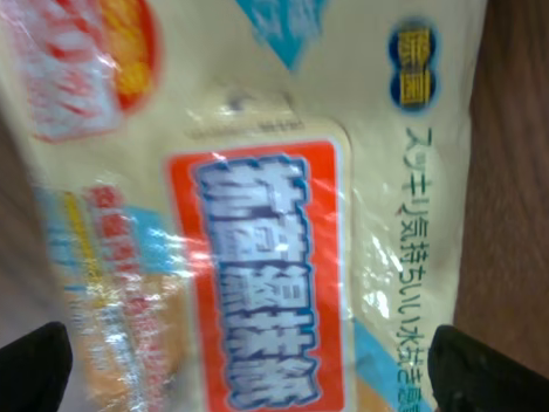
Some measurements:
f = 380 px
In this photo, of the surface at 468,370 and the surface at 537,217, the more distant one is the surface at 537,217.
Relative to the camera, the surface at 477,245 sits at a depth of six inches.
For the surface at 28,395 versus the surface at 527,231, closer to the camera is the surface at 28,395.
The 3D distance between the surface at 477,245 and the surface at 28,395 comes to six inches.
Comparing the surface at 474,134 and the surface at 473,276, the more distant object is the surface at 473,276.
